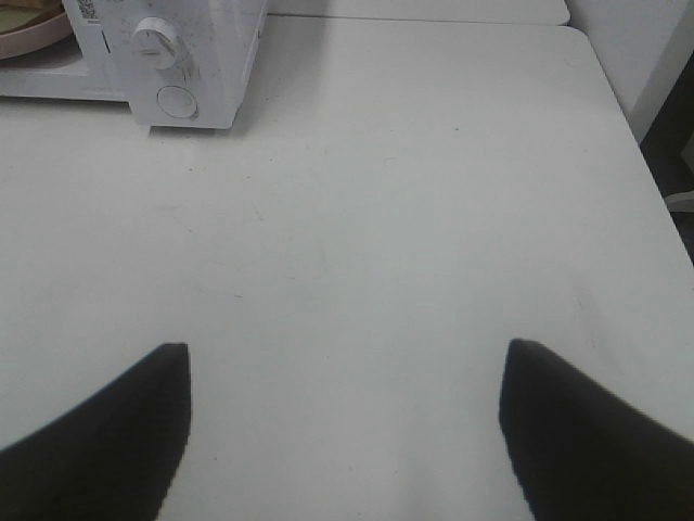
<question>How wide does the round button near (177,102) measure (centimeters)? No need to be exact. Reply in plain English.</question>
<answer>I'd estimate 3 cm.</answer>
